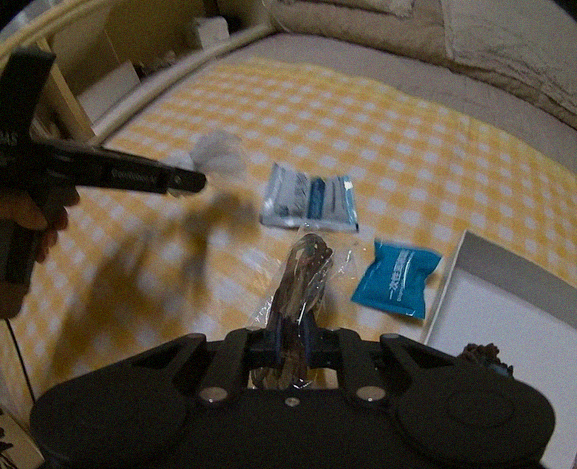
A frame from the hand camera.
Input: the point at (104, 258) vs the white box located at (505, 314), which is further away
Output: the point at (104, 258)
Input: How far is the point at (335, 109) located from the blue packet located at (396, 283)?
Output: 30.1 cm
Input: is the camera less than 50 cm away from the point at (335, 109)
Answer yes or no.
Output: yes
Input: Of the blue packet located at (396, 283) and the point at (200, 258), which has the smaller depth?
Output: the blue packet located at (396, 283)
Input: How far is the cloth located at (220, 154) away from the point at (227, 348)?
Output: 18.0 cm
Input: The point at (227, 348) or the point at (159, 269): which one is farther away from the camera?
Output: the point at (159, 269)
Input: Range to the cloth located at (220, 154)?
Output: 21.2 cm
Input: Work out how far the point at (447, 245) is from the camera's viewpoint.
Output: 24.2 cm
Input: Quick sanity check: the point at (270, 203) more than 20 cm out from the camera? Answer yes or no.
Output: yes
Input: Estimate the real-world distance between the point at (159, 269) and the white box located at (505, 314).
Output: 33.8 cm
